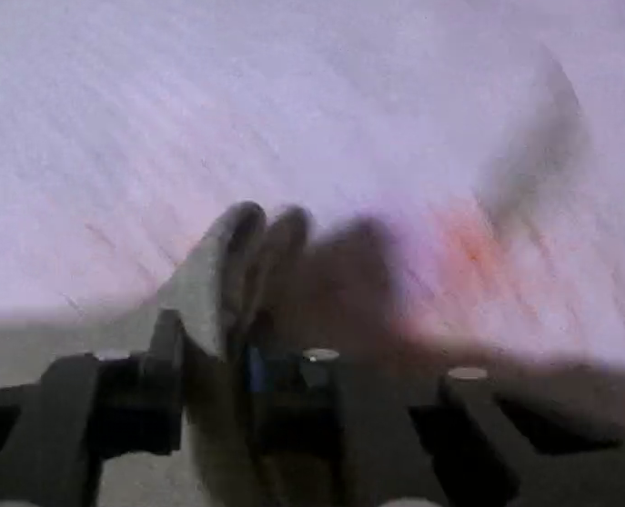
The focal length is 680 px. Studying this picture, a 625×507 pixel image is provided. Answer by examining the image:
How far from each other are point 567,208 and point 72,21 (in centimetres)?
38.3

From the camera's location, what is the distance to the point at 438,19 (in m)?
0.227

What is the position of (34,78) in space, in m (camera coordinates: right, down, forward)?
(-0.184, -0.115, 0.411)

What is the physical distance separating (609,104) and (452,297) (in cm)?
6.9

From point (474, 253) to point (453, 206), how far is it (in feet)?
0.057

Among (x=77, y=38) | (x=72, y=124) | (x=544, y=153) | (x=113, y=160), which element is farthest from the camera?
(x=77, y=38)

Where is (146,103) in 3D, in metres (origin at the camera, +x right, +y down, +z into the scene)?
(-0.077, -0.070, 0.304)

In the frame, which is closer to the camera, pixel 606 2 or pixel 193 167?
pixel 606 2

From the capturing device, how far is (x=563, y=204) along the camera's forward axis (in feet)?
0.543

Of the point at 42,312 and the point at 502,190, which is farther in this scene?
the point at 42,312

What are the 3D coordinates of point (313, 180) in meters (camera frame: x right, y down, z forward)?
(0.000, -0.023, 0.217)

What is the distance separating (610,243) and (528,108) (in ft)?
0.173

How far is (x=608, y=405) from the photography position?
13.4cm

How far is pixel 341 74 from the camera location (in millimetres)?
239

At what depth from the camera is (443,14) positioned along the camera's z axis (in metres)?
0.227

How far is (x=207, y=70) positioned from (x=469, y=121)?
0.457ft

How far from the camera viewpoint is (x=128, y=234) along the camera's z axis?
254 millimetres

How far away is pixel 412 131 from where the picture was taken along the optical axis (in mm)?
206

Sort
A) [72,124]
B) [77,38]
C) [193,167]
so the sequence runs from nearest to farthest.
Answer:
1. [193,167]
2. [72,124]
3. [77,38]

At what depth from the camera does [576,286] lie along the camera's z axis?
6.02 inches

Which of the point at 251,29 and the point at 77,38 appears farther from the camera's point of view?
the point at 77,38

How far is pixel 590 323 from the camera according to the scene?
0.480 feet

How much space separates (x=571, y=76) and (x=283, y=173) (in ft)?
0.328
